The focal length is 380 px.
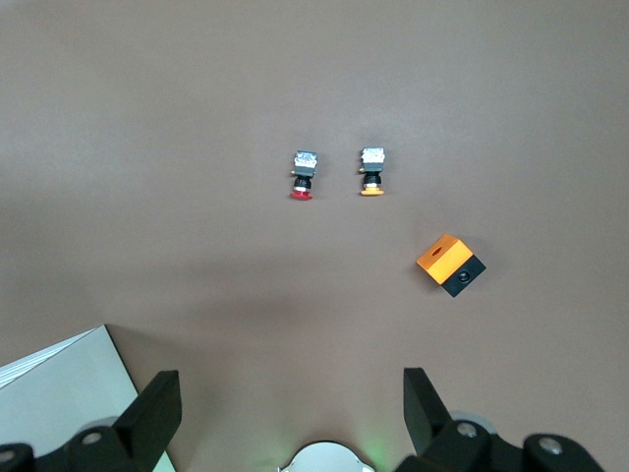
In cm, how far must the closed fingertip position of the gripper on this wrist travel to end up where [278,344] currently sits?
56.3

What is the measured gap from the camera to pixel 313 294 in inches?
27.21

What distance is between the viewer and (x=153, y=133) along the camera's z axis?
65.8cm

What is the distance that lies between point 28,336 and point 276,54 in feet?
2.28

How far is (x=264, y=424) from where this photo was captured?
73.1 cm

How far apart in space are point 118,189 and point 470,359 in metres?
0.71

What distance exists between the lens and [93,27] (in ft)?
2.08

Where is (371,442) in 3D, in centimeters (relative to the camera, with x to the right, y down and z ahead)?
(10.5, 39.5, 73.0)

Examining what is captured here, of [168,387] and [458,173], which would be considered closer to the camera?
[168,387]

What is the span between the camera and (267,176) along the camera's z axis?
2.173ft

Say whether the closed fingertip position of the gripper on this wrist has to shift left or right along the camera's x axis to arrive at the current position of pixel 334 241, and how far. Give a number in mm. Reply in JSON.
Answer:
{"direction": "right", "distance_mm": 42}

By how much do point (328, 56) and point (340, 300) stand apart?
0.42 meters

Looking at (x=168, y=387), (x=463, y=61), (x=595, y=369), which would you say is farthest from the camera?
(x=595, y=369)

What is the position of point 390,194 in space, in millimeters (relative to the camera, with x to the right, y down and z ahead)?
(128, -75, 661)

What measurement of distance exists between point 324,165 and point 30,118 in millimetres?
520

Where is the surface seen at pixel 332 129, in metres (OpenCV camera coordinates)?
(0.027, -0.184, 0.648)

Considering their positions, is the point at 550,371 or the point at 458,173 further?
the point at 550,371

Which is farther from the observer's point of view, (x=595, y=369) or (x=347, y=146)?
(x=595, y=369)

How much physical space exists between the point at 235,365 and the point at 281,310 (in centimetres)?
14.1

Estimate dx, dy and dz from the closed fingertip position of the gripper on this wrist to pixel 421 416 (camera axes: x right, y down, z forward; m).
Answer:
(0.045, -0.002, -0.041)

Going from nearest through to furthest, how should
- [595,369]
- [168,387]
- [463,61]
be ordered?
[168,387] → [463,61] → [595,369]

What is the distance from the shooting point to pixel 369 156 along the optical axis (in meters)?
0.63

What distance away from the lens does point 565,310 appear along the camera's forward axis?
0.68 m

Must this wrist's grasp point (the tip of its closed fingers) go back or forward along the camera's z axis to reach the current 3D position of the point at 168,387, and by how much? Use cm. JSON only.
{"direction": "back", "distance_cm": 2.6}

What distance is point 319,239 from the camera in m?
0.68

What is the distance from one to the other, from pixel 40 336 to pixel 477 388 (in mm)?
829

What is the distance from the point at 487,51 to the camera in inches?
24.49
